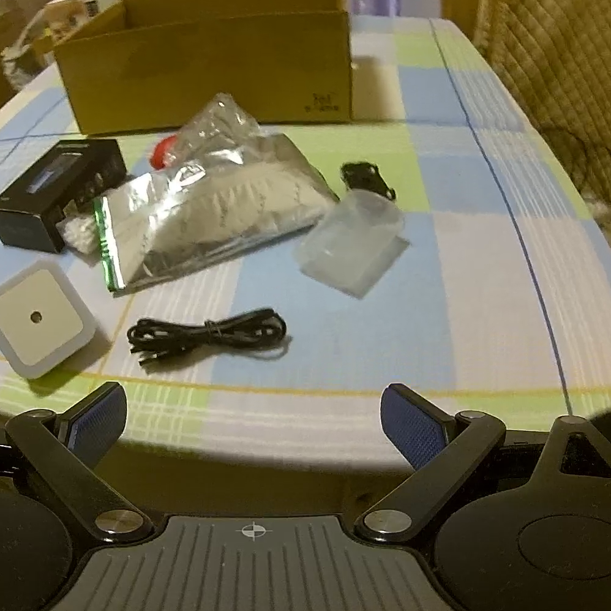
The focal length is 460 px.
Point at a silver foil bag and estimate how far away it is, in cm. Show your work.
Location: (208, 208)
Edges: (100, 248), (314, 168)
Apparent size = √((314 − 100)² + (248 − 168)²) = 228 px
Real size ≈ 18.2 cm
Depth = focal length × real size ÷ apparent size = 460 × 18.2 ÷ 228 = 36.7 cm
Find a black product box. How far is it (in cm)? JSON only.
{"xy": [78, 169], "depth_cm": 38.9}
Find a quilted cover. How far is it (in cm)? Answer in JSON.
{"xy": [572, 37], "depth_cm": 65.1}
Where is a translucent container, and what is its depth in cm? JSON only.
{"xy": [354, 244], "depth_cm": 34.5}
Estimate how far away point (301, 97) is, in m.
0.480
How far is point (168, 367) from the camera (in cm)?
28.5
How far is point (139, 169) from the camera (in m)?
0.465
